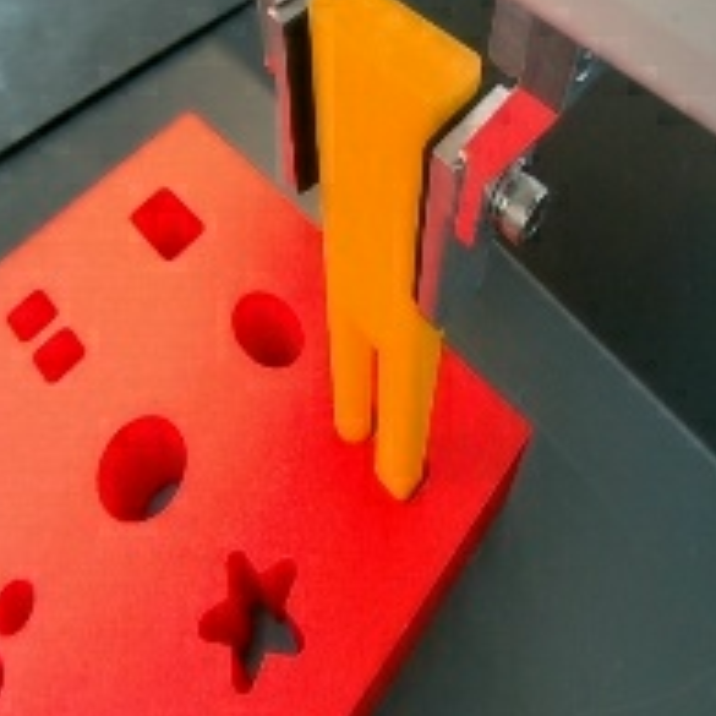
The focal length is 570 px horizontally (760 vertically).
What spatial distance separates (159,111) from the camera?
396 mm

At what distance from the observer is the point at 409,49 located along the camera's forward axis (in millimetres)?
117

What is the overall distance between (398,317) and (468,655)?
141 millimetres

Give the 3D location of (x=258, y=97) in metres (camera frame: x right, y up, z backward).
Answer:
(-0.070, 0.139, -0.400)

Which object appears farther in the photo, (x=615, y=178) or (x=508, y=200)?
(x=615, y=178)

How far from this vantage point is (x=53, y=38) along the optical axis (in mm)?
385

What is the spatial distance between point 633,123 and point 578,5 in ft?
0.707

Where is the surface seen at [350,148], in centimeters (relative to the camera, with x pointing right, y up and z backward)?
(-0.2, 3.8, -13.6)

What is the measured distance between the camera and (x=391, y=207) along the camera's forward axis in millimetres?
136

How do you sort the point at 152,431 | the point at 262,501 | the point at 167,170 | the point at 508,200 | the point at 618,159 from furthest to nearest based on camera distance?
the point at 167,170 > the point at 618,159 > the point at 152,431 > the point at 262,501 > the point at 508,200

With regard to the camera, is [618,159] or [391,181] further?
[618,159]

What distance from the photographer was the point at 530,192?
0.357 ft

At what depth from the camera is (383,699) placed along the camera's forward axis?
240 millimetres

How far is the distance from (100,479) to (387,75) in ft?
0.584

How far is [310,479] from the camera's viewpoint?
22.8cm

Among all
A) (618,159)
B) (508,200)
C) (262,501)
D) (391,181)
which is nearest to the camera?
(508,200)

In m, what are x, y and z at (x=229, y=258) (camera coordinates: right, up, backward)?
(-0.062, 0.036, -0.275)

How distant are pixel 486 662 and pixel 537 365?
119mm

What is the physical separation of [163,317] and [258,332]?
0.045 meters

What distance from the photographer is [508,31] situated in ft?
0.335

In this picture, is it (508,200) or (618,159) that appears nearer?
(508,200)

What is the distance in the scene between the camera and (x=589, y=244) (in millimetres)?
296

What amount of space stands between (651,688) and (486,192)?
20.5 cm
